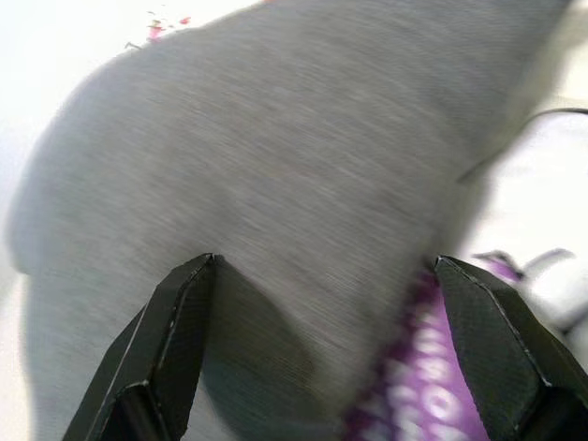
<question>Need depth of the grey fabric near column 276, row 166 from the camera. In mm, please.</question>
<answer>112 millimetres.</answer>
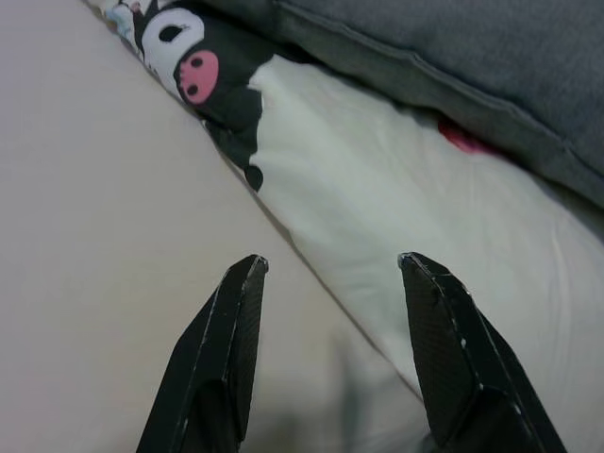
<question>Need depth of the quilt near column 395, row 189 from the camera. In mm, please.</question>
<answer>217 millimetres.</answer>
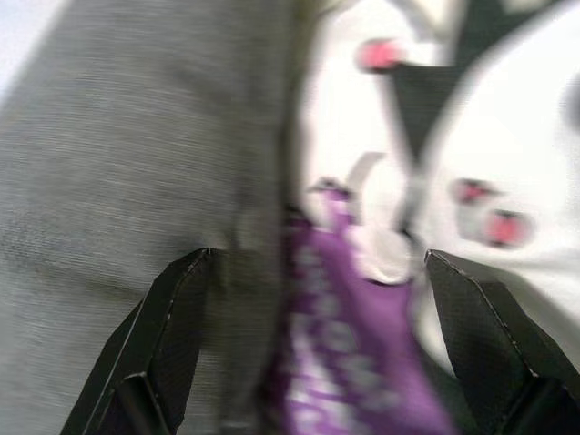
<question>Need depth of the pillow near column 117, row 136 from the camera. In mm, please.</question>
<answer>103 millimetres.</answer>
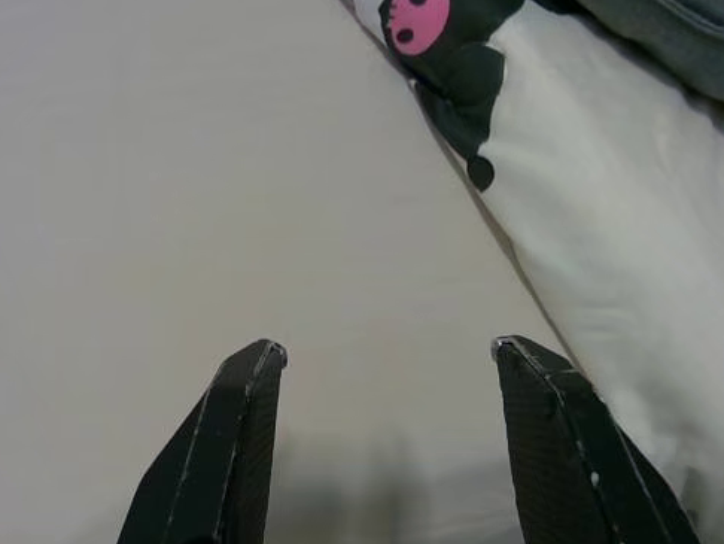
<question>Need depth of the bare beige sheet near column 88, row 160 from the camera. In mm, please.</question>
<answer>347 millimetres.</answer>
